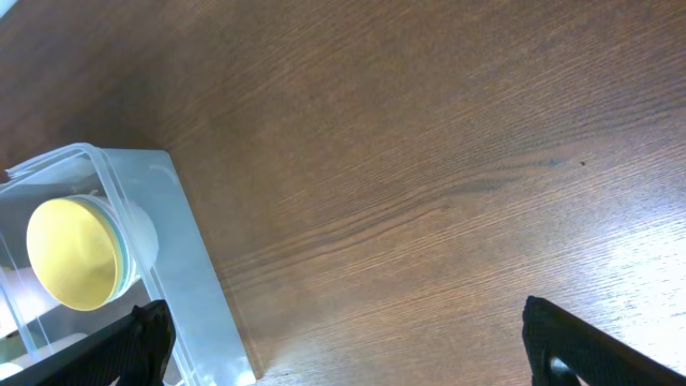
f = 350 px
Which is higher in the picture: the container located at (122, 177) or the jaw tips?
the container located at (122, 177)
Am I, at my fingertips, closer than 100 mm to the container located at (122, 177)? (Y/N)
N
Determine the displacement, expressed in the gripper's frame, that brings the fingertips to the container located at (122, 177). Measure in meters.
0.195 m left; 0.045 m down; 0.213 m forward
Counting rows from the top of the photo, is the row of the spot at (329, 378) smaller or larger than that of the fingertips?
larger
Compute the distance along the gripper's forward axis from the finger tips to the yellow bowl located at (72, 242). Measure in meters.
0.228 m
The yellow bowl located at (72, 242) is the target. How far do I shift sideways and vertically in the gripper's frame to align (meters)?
0.278 m left; 0.125 m down
